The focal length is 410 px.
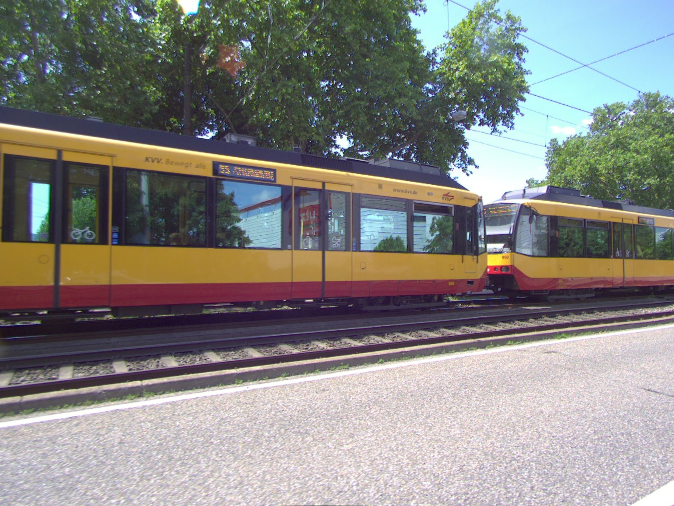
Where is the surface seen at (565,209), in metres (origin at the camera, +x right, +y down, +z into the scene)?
(7.87, -1.43, 14.51)

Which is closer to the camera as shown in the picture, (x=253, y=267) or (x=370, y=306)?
(x=253, y=267)

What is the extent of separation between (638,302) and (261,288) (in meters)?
13.9

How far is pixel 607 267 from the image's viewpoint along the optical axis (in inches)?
625

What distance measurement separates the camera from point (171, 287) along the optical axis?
7.58m

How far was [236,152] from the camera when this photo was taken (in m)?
8.38

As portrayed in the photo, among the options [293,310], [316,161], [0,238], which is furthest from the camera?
[293,310]

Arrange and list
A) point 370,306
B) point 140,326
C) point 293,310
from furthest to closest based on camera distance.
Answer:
point 370,306
point 293,310
point 140,326

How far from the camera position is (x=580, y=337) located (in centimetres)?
770

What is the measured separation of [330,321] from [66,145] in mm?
5786

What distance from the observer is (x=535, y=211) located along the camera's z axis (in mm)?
14172

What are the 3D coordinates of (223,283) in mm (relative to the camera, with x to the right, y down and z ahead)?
(-2234, 571, 8102)

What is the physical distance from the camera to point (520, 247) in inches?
563

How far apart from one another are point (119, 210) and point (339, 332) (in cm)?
573

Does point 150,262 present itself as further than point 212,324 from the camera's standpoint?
No

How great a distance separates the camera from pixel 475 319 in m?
10.4

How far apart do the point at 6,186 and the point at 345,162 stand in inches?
256

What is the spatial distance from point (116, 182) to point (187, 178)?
2.49m

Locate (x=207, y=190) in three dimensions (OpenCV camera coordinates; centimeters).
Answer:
(-322, -149, 1020)

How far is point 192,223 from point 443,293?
7.07 metres

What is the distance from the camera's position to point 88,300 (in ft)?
22.6

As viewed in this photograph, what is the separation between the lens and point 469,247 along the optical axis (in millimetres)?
12110

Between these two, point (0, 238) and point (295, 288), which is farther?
point (295, 288)
